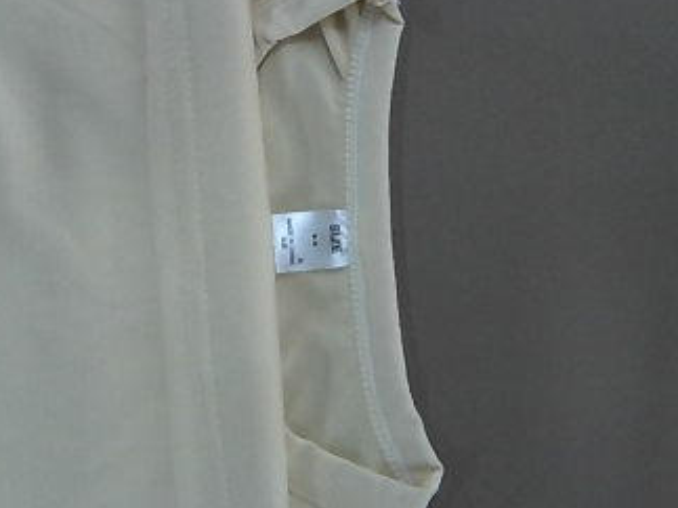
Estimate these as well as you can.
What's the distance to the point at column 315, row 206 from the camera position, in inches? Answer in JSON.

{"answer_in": 13}

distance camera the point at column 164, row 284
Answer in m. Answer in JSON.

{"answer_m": 0.35}

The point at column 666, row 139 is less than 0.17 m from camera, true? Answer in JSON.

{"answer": false}

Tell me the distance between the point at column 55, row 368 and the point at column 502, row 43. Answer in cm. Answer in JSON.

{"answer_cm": 19}

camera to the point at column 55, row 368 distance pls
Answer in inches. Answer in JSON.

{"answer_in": 14}

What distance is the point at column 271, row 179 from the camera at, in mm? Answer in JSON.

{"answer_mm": 338}

